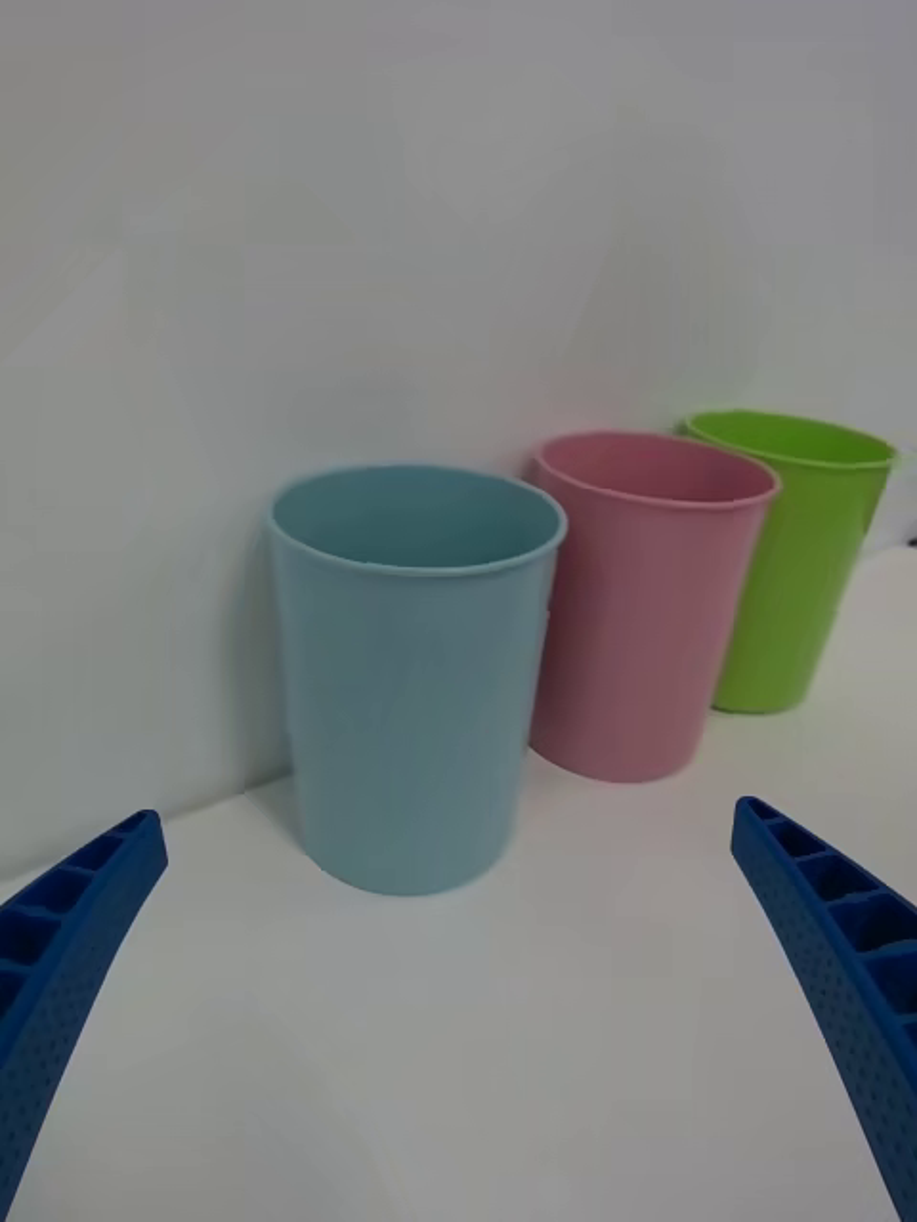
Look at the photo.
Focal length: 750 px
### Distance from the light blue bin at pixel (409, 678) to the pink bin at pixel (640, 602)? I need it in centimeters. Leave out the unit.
18.3

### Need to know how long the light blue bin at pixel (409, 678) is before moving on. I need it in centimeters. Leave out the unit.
26.6

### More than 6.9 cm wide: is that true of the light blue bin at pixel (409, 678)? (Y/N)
Y

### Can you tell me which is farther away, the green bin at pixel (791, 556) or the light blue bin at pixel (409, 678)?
green bin

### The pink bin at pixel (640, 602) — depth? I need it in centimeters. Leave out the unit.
48.6

